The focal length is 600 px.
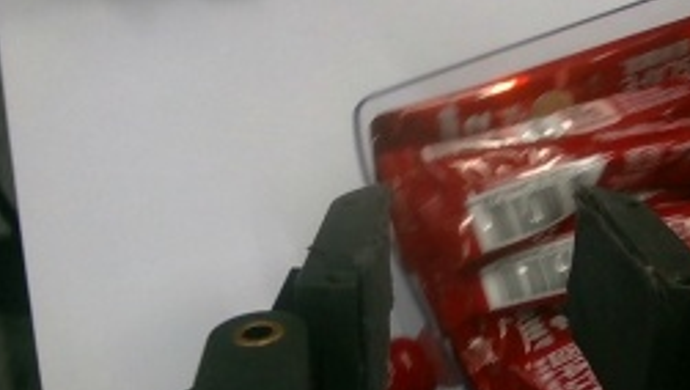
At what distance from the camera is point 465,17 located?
288mm

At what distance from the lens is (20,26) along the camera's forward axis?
27.3cm

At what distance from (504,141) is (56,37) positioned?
0.205 metres

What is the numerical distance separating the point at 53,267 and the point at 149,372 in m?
0.049

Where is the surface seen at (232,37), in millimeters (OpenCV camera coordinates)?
(-48, -70, 272)

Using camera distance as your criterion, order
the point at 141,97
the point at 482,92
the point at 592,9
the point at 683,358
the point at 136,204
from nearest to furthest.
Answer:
the point at 683,358 → the point at 482,92 → the point at 136,204 → the point at 141,97 → the point at 592,9

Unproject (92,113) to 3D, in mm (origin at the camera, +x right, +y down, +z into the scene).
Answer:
(-93, -30, 238)

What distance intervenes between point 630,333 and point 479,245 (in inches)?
2.49

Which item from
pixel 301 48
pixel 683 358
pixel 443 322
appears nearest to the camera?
pixel 683 358

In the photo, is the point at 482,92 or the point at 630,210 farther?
the point at 482,92

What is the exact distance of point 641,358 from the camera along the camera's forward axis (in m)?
0.068

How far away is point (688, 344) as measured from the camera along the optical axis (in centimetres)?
6.4

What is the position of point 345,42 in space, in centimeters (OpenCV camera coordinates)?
(0.1, -6.9, 27.2)

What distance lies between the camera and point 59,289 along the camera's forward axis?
0.189m

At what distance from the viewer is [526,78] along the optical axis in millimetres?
156

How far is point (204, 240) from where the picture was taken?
200mm

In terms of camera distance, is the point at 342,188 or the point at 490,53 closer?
the point at 342,188

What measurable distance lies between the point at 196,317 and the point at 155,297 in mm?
15

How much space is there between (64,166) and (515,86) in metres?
0.157

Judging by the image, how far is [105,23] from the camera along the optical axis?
0.275 metres

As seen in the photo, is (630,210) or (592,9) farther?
(592,9)

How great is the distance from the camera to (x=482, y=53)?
26.8 centimetres

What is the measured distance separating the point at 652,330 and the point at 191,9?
0.860 ft
